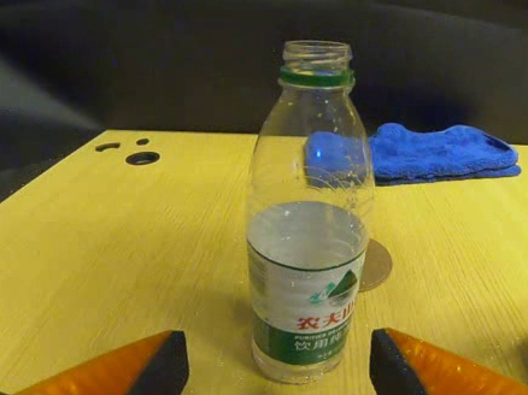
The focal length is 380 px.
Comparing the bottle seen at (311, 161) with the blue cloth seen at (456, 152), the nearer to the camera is the bottle.
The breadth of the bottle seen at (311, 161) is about 5.7 cm.
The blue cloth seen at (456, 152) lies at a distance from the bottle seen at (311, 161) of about 46.7 cm.
